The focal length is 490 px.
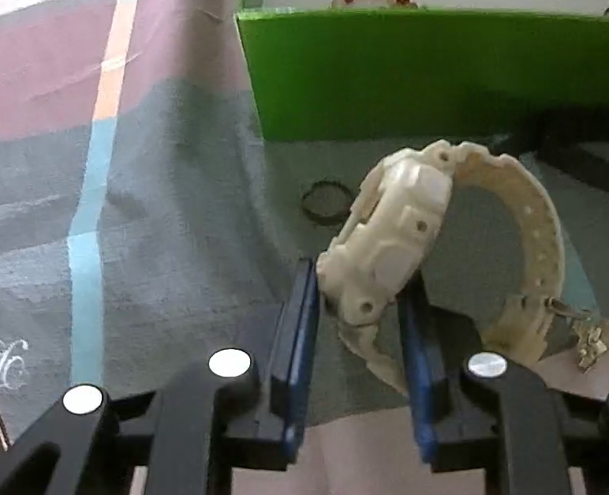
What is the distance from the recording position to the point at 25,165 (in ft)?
0.706

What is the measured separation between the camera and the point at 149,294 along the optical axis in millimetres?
183

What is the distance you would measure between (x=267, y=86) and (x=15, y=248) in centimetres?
13.8

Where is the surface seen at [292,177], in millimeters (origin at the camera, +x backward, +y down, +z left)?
(-203, -29, 5)

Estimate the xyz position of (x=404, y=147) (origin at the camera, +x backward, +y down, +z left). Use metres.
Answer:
(-0.206, -0.043, -0.044)

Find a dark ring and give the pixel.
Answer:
(324, 199)

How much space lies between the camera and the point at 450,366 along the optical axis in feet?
0.273

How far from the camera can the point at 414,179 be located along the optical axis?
10.0 cm

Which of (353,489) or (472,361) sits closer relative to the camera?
(472,361)

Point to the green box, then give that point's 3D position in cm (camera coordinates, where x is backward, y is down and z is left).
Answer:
(506, 79), at (-17.0, -6.4, -7.9)

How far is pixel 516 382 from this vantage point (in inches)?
2.89

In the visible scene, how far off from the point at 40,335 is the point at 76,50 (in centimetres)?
16.5

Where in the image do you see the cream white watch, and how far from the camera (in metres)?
[395,229], 0.099 metres

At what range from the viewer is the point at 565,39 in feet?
0.485

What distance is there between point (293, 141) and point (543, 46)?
4.45 inches

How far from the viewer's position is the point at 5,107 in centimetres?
23.3

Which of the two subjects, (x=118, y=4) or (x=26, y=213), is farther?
(x=118, y=4)

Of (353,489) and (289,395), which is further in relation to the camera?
(353,489)

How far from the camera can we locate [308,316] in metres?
0.097

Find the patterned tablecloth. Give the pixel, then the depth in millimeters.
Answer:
[1,138], 224 millimeters

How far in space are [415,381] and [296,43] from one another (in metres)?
0.121
